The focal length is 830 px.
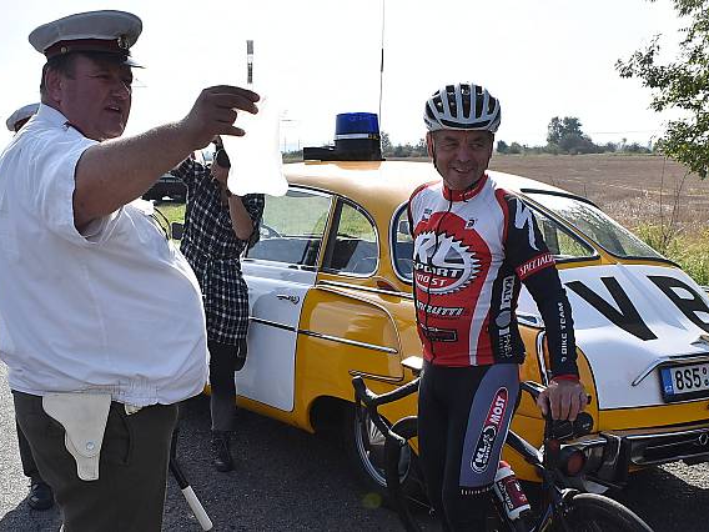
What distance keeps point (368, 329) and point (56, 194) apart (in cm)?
252

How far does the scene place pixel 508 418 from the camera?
298 centimetres

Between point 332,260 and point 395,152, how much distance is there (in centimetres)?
2233

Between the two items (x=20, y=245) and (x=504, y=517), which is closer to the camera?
(x=20, y=245)

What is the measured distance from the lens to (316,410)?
446 centimetres

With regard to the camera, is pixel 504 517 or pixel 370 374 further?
pixel 370 374

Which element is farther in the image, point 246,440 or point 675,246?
point 675,246

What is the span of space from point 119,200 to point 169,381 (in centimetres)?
61

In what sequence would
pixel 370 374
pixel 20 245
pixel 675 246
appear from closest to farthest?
1. pixel 20 245
2. pixel 370 374
3. pixel 675 246

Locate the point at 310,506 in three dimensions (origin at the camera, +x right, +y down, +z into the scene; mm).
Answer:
(-224, 1210, 4175)

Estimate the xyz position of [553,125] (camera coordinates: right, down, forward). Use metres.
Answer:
(17.03, -12.03, 71.64)

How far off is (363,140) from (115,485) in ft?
12.1

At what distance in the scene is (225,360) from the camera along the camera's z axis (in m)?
4.55

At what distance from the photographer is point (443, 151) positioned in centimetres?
304

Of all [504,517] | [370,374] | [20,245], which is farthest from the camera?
[370,374]

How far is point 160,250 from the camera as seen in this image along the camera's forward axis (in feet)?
6.68

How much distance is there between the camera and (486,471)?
2.94 metres

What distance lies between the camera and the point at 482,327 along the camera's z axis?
9.68ft

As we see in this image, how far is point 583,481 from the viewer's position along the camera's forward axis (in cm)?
304

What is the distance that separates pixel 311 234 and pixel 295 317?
0.57 meters

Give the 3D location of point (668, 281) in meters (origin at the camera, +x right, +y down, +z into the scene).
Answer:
(1.57, 0.08, 4.19)

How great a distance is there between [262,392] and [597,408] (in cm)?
196

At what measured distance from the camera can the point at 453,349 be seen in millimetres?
2980
